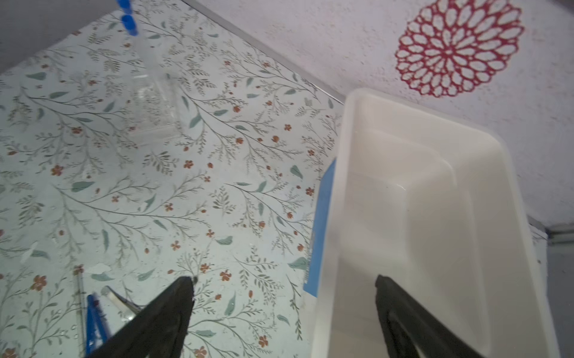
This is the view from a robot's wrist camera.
Prompt: How far does the camera sit from point (514, 243)?
Response: Maybe 23 centimetres.

Prompt: in the picture how much farther away point (304, 189) is than point (132, 337)
Response: 33 centimetres.

Prompt: nearer the camera? point (260, 13) or point (356, 44)
Response: Should be point (356, 44).

Prompt: How far from the camera would you say point (221, 19) is?
Response: Estimated at 55 centimetres.

Prompt: How far from the camera would you say point (320, 101) is?
Response: Roughly 48 centimetres.

Prompt: Could you work out the distance between point (132, 337) and point (260, 13)?
Response: Close to 60 centimetres.

